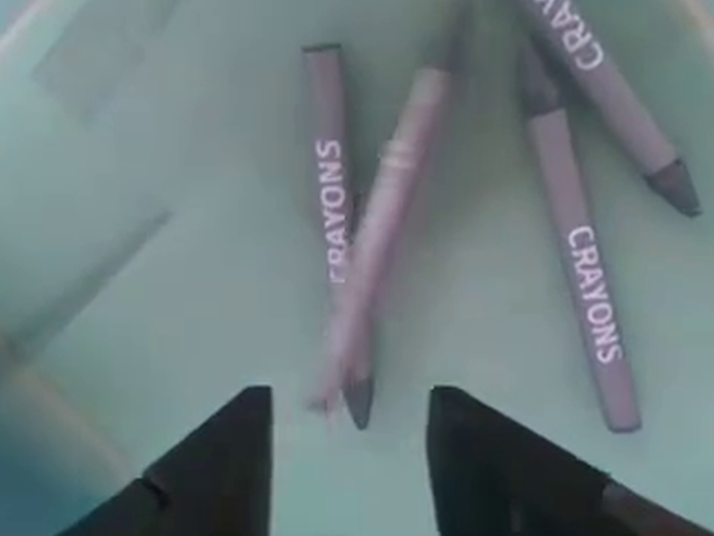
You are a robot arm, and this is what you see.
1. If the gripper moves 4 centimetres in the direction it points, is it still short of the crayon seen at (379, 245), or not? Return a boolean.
true
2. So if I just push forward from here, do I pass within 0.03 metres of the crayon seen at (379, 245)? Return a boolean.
true
